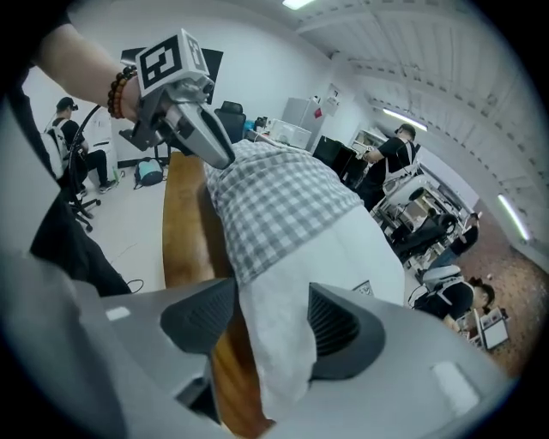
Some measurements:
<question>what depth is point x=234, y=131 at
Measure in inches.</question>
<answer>It's 65.3 inches away.</answer>
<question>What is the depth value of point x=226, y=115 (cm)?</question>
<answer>Looks like 149.2 centimeters.</answer>
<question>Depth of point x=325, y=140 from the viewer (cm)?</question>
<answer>144.8 centimeters from the camera.</answer>
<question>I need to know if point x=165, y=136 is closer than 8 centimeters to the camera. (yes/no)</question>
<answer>no</answer>
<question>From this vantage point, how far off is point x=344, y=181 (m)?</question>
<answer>I'd estimate 2.054 meters.</answer>
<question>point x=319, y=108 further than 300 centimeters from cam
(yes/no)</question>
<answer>no</answer>
